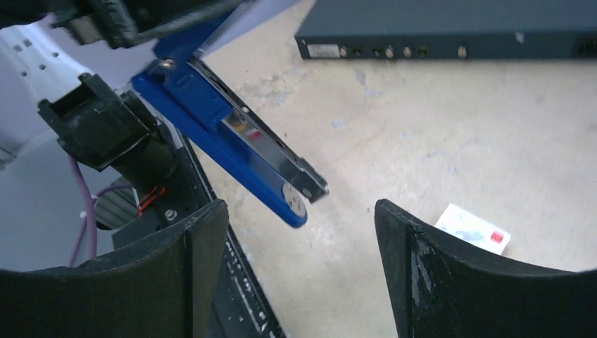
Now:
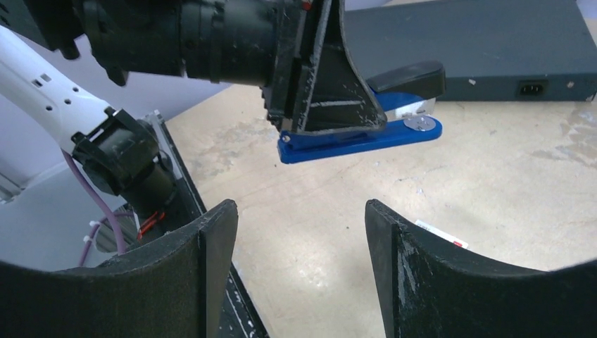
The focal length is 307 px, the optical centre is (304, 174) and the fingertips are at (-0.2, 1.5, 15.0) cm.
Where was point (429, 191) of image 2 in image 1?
[462, 170]
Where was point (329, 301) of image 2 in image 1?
[349, 293]
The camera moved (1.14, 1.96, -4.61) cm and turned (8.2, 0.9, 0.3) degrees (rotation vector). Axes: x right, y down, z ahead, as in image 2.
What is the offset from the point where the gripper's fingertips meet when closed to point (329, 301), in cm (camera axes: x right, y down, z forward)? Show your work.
Match in image 1: (349, 293)
Lens distortion: small
Without the rotation = (349, 293) rotated by (-8.2, -0.9, -0.3) degrees = (348, 346)
Disparity in y = 346 - 301 = 45 px
Pixels from centre = 346 - 174 = 172 px
Depth = (focal length × move down - pixels from centre × move ahead) / disparity = (307 × 1.96 - 172 × (-4.61)) / 45 = (601.72 - (-792.92)) / 45 = 1394.64 / 45 = 31.0 cm
Right of the camera = (x - centre x) × depth / focal length = (329 - 304) × 31.0 / 307 = 2.5 cm
Down from the camera = (y - centre y) × depth / focal length = (301 - 174) × 31.0 / 307 = 12.8 cm
From the fingertips = (right, down, depth) - fingertips = (2.5, 12.8, 31.0) - (-0.2, 1.5, 15.0) = (2.7, 11.3, 16.0) cm
Would the fingertips close on that exact spot? no
